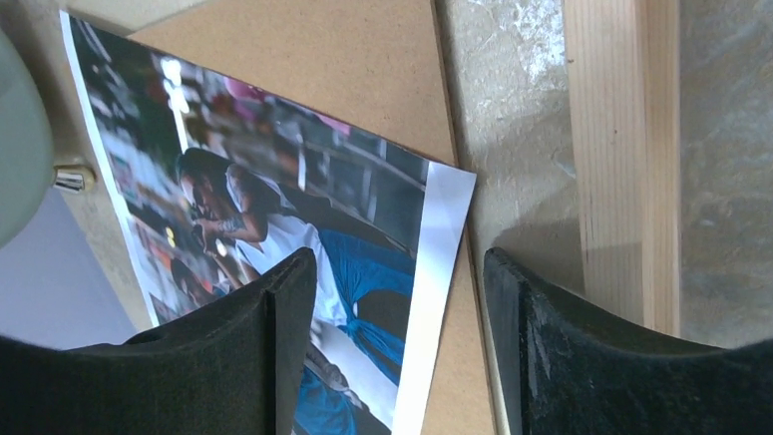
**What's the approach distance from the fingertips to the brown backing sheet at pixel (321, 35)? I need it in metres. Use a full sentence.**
Ignoring sideways offset, the brown backing sheet is ahead of the fingertips along the gripper's axis by 0.064 m.

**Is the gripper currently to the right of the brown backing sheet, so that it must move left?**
Yes

